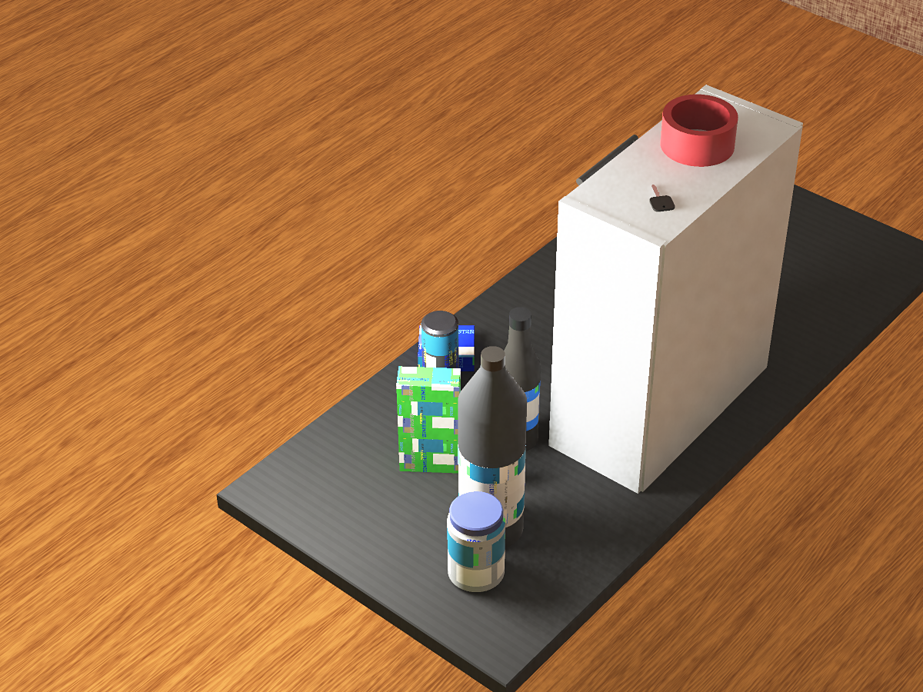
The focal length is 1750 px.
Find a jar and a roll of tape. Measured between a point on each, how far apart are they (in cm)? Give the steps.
Jar: at (476, 541), depth ≈ 221.3 cm
Roll of tape: at (698, 141), depth ≈ 223.9 cm
Difference across the image ≈ 58.4 cm
Depth difference = 223.9 - 221.3 = 2.6 cm
Total distance = sqrt(difference across the image^2 + depth difference^2) = sqrt(58.4^2 + 2.6^2) = 58.5 cm
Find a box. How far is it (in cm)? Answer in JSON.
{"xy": [428, 419], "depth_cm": 238.3}
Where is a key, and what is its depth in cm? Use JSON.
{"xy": [661, 201], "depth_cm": 220.2}
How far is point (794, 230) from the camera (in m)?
2.871
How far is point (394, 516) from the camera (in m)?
2.387
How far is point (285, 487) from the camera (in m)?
2.430
